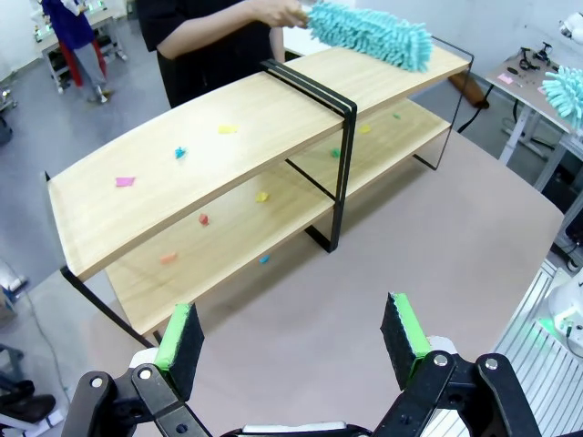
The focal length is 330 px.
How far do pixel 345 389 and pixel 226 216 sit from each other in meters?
0.374

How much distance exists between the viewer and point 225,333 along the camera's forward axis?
60.1cm

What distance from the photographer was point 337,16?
55.4 cm

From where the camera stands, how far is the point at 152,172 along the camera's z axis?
1.261 feet

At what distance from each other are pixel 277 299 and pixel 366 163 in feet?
1.070

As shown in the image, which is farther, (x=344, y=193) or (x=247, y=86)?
(x=344, y=193)

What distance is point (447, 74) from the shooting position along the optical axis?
555mm

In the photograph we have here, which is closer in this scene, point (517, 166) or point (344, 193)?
point (344, 193)

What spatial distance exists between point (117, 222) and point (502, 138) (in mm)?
2683

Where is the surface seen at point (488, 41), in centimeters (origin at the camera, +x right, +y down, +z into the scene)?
(193.9, -178.7, 248.2)

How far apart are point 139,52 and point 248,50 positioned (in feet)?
10.676

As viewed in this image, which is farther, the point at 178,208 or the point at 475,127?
the point at 475,127

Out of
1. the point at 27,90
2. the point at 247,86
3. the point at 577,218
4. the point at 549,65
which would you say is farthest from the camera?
the point at 27,90

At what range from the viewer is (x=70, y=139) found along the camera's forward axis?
87.27 inches

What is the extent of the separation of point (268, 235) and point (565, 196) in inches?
79.06

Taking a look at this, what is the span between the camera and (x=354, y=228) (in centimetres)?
74.4

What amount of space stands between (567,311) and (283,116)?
869 millimetres

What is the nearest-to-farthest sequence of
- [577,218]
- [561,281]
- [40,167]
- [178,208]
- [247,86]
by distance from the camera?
[178,208] → [247,86] → [561,281] → [577,218] → [40,167]

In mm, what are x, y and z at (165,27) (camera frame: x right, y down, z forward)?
(-282, -438, 613)

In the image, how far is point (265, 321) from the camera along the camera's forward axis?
2.018ft

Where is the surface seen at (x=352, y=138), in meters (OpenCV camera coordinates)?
(0.089, -0.123, 0.467)

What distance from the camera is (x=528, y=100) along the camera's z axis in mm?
1302

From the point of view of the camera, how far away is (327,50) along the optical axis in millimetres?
577
